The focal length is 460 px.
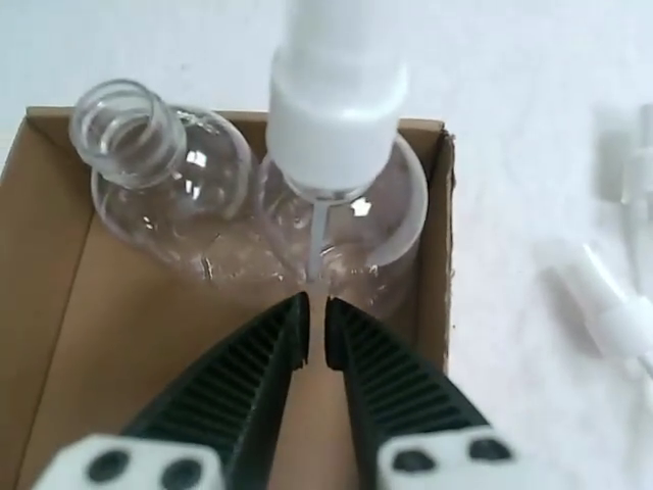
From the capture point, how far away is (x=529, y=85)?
0.706ft

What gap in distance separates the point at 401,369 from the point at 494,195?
12.0 centimetres

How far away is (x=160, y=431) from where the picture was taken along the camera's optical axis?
0.082m

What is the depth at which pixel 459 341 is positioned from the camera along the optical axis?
182 mm

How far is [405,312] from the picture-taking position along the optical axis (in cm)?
18.6

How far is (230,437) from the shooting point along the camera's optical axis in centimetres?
8.3

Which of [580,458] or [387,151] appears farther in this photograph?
[580,458]

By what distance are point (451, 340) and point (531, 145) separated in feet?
0.311

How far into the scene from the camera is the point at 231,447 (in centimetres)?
8.0

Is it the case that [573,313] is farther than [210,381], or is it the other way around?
[573,313]

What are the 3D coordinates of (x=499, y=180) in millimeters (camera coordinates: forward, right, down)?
(202, 72, -29)

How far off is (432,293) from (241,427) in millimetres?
93

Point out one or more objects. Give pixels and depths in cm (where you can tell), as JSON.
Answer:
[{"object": "low wall", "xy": [41, 255], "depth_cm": 18.1}, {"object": "capped bottle", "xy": [347, 214]}, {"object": "open-necked bottle", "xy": [154, 174]}]

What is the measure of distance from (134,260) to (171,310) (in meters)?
0.030

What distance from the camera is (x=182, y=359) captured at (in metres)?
0.187

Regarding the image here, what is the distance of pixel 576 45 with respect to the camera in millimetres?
220

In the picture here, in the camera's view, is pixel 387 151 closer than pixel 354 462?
Yes

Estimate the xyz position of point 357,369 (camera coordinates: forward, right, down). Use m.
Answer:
(0.106, 0.005, 0.028)
